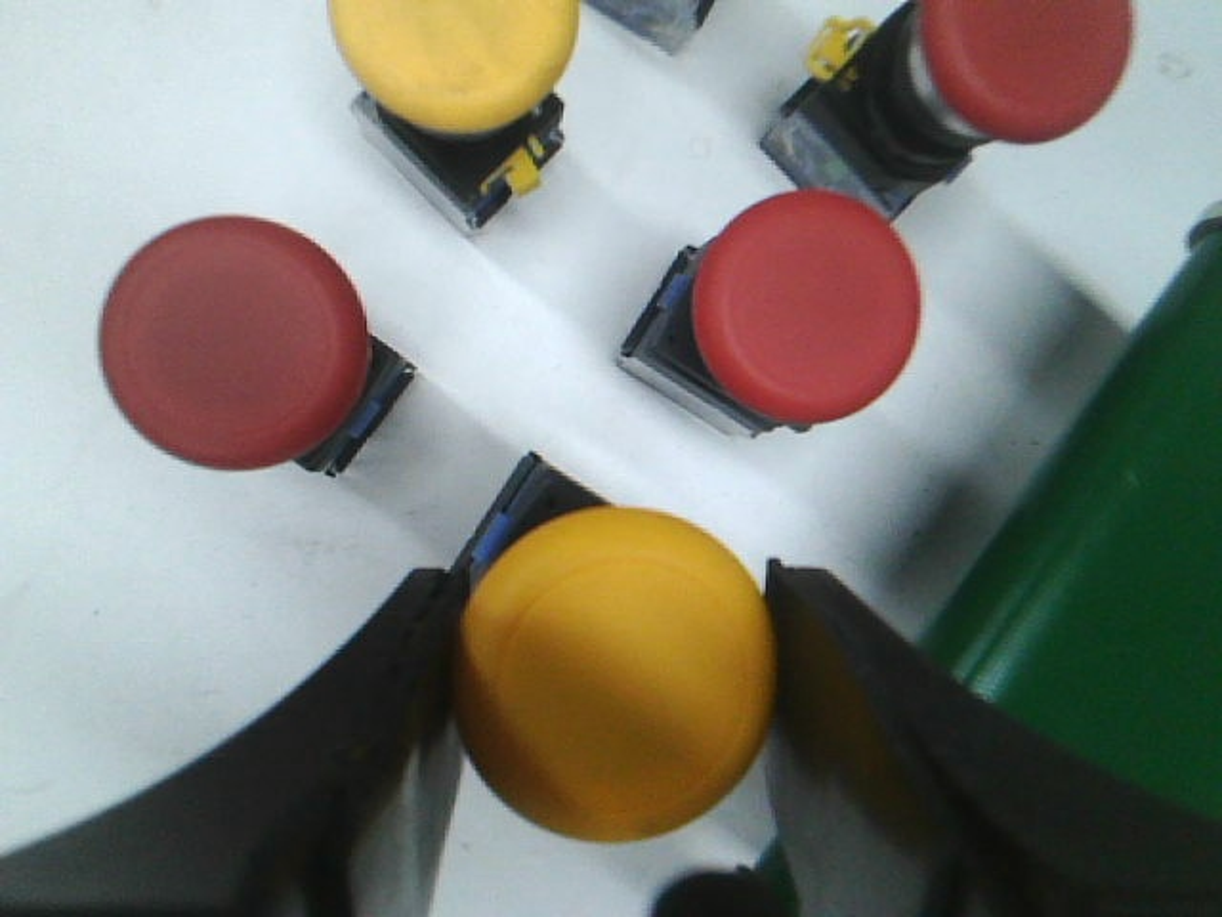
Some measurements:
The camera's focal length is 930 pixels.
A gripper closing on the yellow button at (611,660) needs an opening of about 3.9 centimeters.
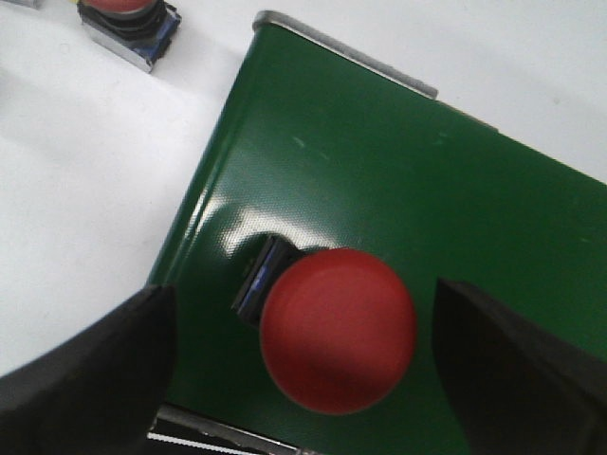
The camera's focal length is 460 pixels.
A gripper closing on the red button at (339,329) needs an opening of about 4.1 centimeters.
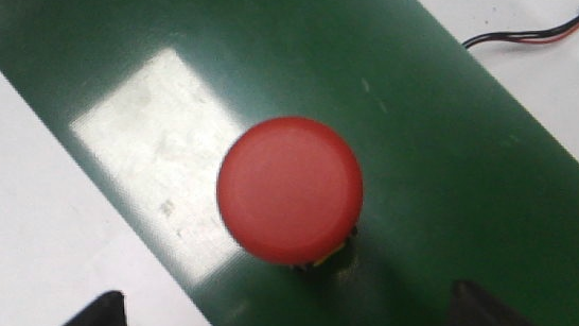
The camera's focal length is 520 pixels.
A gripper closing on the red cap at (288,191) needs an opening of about 2.8 centimeters.
